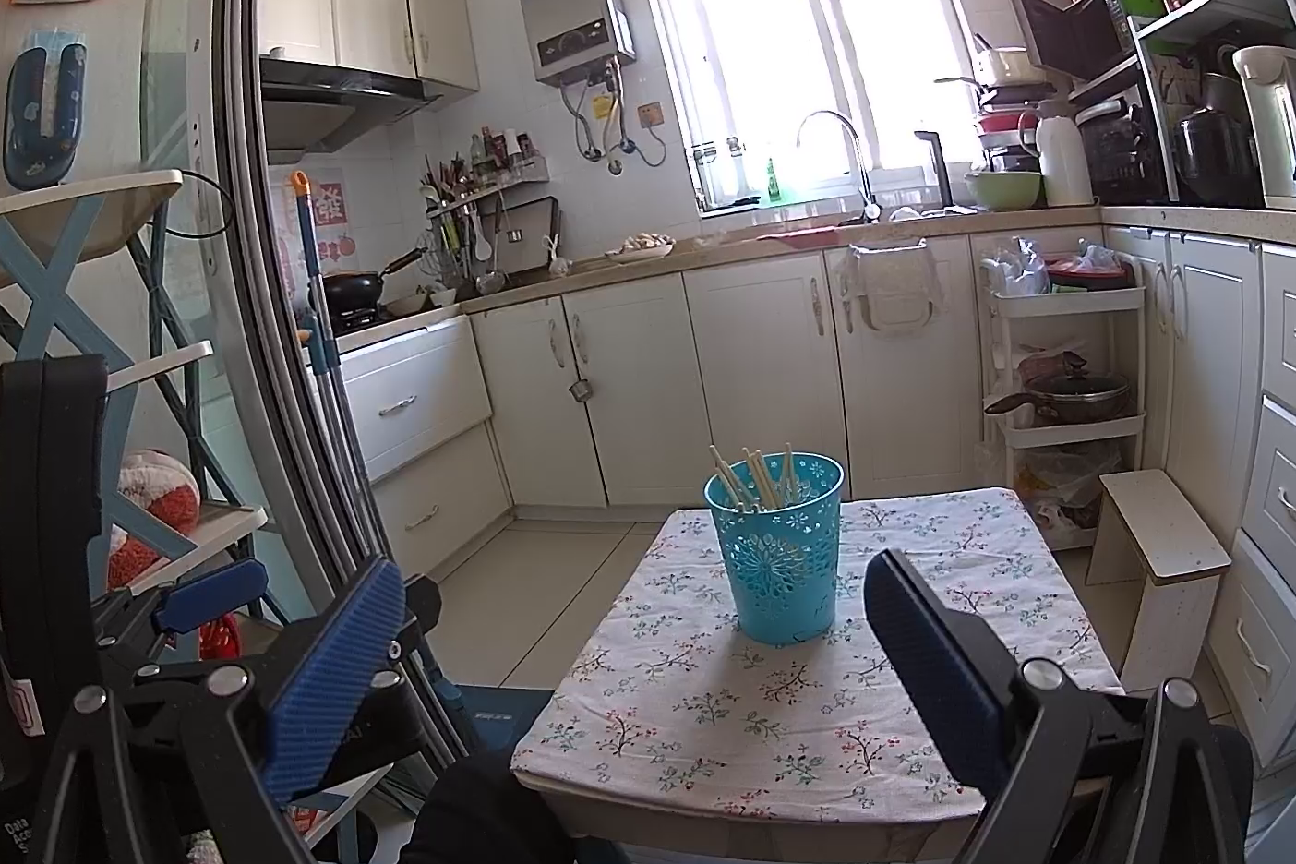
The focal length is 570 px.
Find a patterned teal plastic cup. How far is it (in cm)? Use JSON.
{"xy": [781, 556], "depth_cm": 47.0}
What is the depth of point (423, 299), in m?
2.085
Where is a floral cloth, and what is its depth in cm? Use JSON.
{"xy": [678, 714], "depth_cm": 43.9}
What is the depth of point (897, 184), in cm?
165.4
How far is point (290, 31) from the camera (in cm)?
119.2
